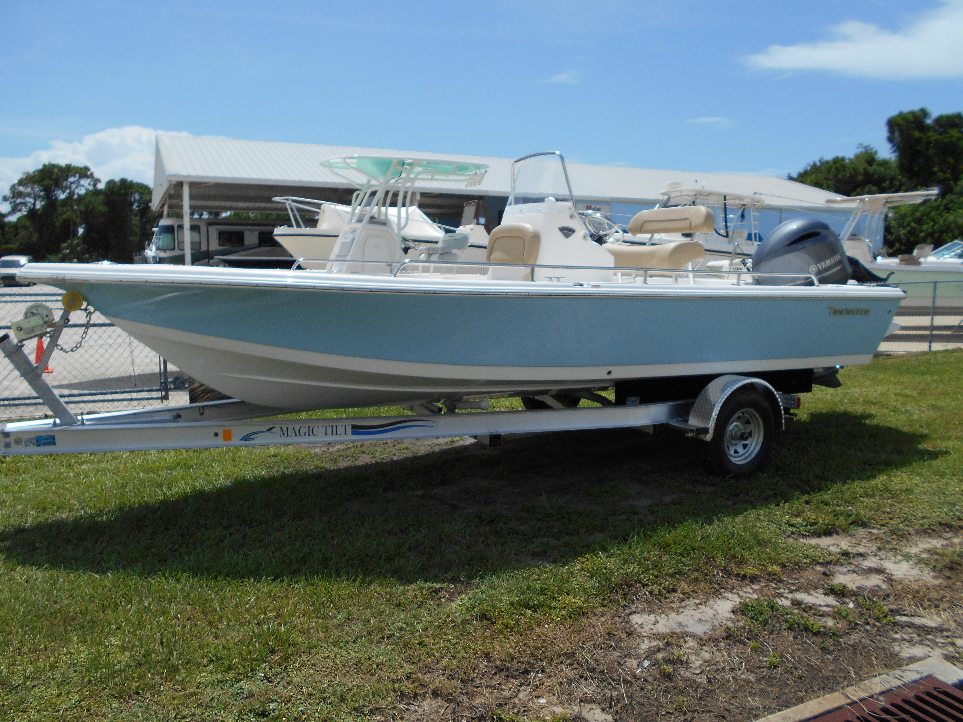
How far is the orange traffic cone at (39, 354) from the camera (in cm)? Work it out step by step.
Endpoints: (36, 338), (47, 373)
Real size: about 23.2 cm
Size in the image = sqrt((47 - 36)^2 + (373 - 338)^2) = 37 px
Focal length: about 660 px
Distance = focal length * real size / size in the image = 660 * 23.2 / 37 = 413.8 cm
